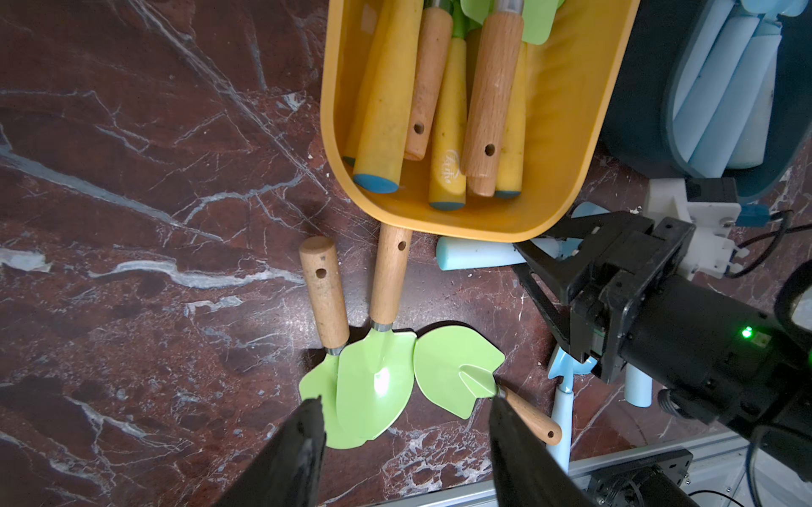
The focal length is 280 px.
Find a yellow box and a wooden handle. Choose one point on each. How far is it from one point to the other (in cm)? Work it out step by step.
Yellow box: at (573, 67), depth ~ 19.3 cm
Wooden handle: at (317, 250), depth ~ 17.8 cm
Gap across the image ~ 20.5 cm
Depth gap = 19.3 - 17.8 = 1.5 cm
Distance = sqrt(gap across the image**2 + depth gap**2) = sqrt(20.5**2 + 1.5**2) = 20.6 cm
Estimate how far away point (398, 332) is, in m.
0.25
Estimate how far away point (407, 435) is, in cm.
28.5
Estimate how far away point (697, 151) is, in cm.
24.0
